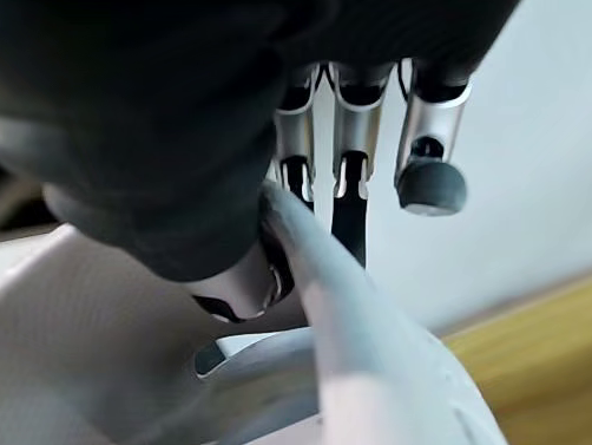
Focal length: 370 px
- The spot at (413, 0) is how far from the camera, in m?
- 0.057 m.
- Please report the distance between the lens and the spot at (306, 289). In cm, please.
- 7.7 cm.
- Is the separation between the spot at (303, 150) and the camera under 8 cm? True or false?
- False.
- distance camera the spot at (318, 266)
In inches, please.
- 3.1 in.
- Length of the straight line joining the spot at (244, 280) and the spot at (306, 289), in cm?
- 2.1 cm.
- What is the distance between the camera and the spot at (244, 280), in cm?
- 9.2 cm.
